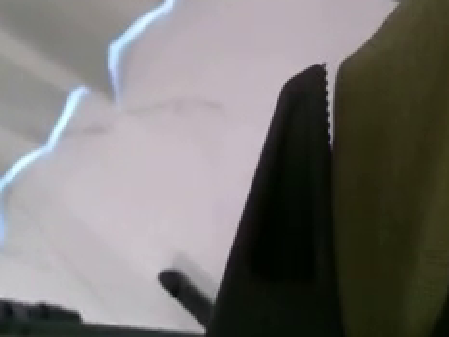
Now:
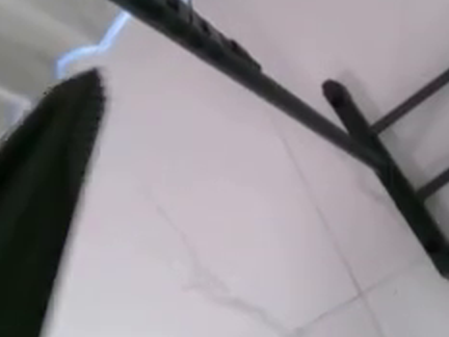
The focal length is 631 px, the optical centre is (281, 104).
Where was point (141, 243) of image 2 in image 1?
out of view
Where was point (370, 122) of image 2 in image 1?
[212, 298]
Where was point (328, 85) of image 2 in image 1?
[164, 277]
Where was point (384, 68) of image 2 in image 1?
[213, 243]
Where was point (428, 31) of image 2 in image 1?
[243, 197]
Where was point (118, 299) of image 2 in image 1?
out of view
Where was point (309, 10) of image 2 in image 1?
[129, 204]
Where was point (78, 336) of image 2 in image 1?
out of view
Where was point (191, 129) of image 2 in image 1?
out of view
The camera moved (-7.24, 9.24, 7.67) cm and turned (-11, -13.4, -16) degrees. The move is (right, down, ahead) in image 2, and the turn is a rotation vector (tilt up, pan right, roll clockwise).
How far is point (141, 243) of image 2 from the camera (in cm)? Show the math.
In image 1: out of view, so can't triangulate
Depth by eye ≈ 126.0 cm
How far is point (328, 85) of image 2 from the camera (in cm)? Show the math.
In image 1: (164, 277)
Lens distortion: small
Without the rotation = (164, 277) rotated by (11, 13.4, 16) degrees = (288, 134)
Shift in y = 134 - 85 = 49 px
Pixels from centre = 134 - 104 = 30 px
Depth = (focal length * move down - pixels from centre * move ahead) / shift = (631 * 9.24 - 30 * 7.67) / 49 = (5830.44 - 230.1) / 49 = 5600.34 / 49 = 114.3 cm
